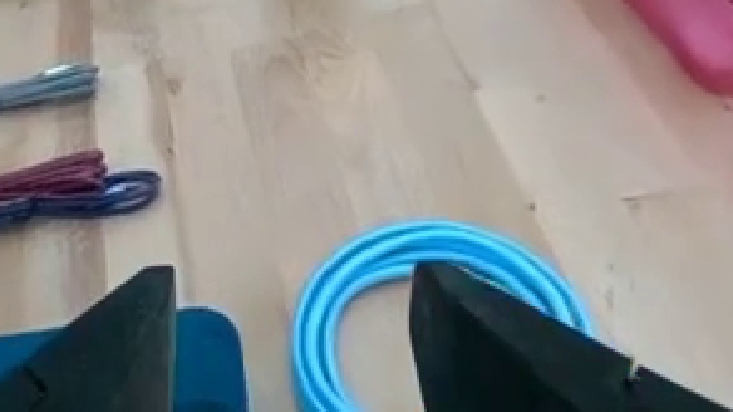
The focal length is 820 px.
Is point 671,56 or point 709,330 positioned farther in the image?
point 671,56

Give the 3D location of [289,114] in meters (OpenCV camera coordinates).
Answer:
(-0.049, -0.058, 0.510)

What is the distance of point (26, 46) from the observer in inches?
21.68

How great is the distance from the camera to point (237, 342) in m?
0.346

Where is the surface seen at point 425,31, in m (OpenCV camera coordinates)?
(0.037, -0.117, 0.556)

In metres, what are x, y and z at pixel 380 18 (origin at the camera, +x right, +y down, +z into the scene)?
(0.007, -0.129, 0.566)

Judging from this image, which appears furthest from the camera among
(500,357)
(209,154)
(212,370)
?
(209,154)

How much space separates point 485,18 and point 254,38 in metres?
0.156

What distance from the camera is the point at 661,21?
53.9 cm

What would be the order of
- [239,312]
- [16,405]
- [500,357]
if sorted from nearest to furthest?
[16,405] < [500,357] < [239,312]

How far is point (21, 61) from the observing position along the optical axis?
0.541m

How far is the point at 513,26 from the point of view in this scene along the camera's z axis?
0.558 meters

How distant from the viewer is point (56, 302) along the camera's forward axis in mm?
422

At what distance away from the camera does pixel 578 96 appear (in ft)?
1.701

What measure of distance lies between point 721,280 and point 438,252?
0.135m

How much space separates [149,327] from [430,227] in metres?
0.368

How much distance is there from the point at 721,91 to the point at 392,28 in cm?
19.8

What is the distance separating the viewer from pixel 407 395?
1.303ft

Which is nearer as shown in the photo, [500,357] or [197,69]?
[500,357]

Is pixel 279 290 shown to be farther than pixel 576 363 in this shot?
Yes

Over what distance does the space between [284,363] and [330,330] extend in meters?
0.027

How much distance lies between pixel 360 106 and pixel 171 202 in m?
0.133

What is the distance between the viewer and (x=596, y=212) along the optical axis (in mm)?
465
